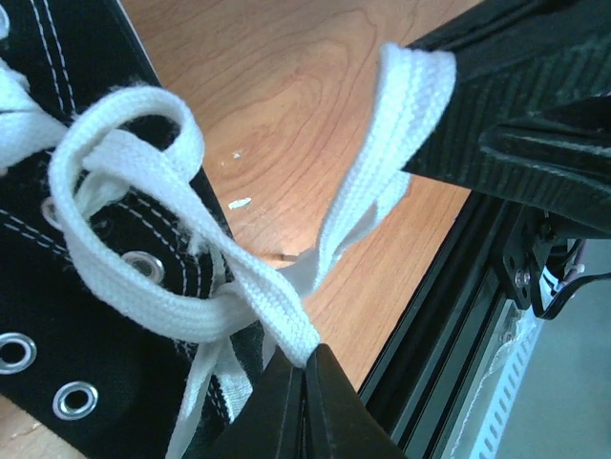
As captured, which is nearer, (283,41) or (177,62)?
(177,62)

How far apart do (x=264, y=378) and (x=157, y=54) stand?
11.6 centimetres

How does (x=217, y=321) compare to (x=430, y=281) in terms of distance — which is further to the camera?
(x=430, y=281)

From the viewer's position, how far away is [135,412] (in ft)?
0.30

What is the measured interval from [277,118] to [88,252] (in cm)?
11.6

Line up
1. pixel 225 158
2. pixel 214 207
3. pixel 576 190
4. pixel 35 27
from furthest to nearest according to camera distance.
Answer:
pixel 225 158 → pixel 214 207 → pixel 35 27 → pixel 576 190

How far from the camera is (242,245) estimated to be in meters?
0.15

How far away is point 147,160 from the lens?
0.06 meters

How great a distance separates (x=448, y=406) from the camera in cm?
24.6

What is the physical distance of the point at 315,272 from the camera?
8.2 cm

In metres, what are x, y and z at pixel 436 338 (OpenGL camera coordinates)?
(0.087, -0.068, -0.239)

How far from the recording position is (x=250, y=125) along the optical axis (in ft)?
0.51

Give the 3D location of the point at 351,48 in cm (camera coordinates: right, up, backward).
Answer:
(2.6, 9.5, -19.3)

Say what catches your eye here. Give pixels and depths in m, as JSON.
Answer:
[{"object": "black frame rail", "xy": [449, 316], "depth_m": 0.247}]

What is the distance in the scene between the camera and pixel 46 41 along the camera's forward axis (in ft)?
0.28

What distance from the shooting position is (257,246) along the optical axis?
156mm

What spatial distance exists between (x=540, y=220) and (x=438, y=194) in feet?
0.47

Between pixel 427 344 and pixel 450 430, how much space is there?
0.06 meters
